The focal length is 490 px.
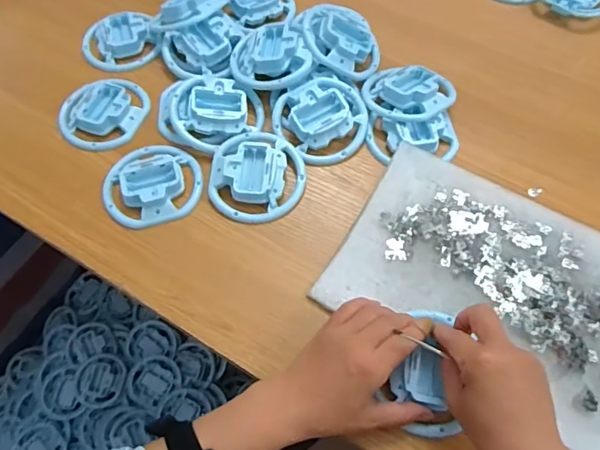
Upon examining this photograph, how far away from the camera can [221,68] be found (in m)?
0.588

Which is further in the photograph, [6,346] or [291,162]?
[6,346]

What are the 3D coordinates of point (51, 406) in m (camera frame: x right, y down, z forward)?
(-0.475, 0.348, 0.931)

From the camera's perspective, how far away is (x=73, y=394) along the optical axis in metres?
0.954

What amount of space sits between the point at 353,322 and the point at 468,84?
1.165 ft

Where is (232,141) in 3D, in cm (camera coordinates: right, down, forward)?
(-7.3, -9.0, 53.1)

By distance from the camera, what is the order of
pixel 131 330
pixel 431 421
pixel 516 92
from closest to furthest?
pixel 431 421 < pixel 516 92 < pixel 131 330

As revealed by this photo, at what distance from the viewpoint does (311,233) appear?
0.501 m

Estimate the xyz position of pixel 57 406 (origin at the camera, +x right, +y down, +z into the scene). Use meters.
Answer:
(-0.466, 0.350, 0.935)

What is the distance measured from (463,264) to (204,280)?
0.250 meters

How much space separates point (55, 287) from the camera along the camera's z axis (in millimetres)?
1048

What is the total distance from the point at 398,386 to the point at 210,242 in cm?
22.6

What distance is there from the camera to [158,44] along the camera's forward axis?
0.613 meters

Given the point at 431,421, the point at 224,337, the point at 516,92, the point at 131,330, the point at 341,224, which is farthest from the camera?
the point at 131,330

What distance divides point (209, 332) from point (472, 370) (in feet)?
0.760

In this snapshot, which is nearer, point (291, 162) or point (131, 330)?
point (291, 162)

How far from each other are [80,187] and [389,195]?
13.86 inches

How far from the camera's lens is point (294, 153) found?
1.735ft

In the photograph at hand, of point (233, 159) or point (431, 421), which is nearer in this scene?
point (431, 421)

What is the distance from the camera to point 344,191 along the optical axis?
0.522 meters

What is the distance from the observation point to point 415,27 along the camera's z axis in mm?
659

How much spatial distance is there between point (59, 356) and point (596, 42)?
104.4 centimetres

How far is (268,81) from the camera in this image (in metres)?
0.564
